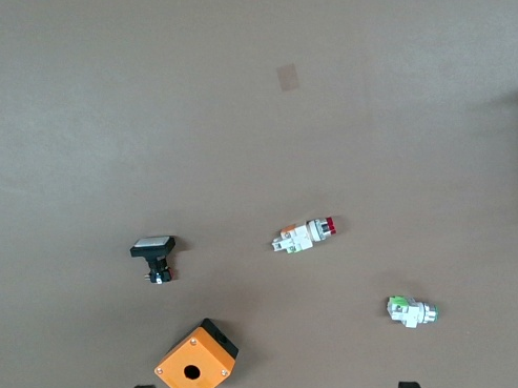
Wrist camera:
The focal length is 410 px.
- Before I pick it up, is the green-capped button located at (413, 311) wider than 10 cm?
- no
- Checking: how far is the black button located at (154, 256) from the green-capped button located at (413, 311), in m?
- 0.348 m
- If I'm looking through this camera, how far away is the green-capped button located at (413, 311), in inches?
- 21.3 in
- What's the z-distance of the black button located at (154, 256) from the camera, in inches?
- 20.8 in
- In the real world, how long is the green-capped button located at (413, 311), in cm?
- 7.0 cm
